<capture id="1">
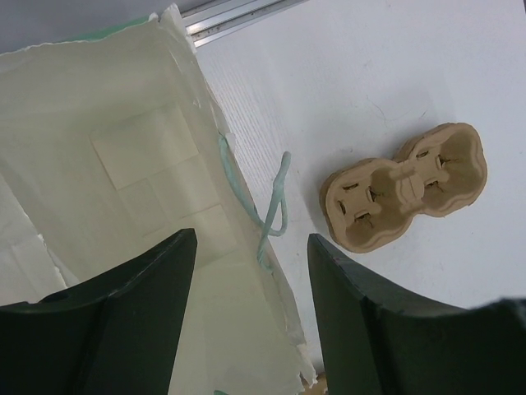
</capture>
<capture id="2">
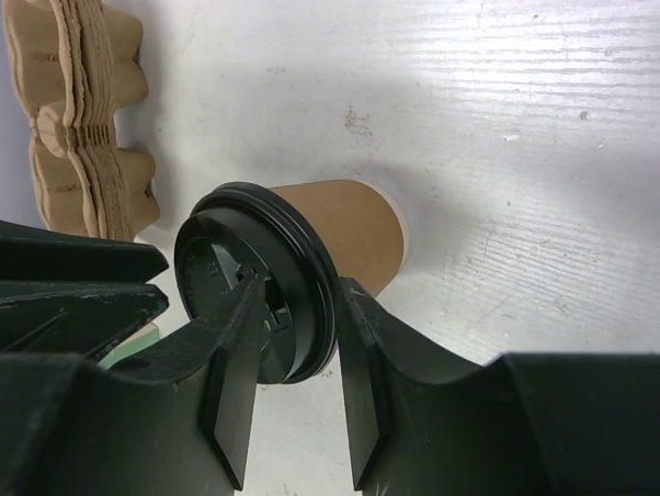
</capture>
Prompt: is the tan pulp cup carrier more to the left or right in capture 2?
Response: left

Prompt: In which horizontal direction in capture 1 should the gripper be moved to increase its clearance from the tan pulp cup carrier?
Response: left

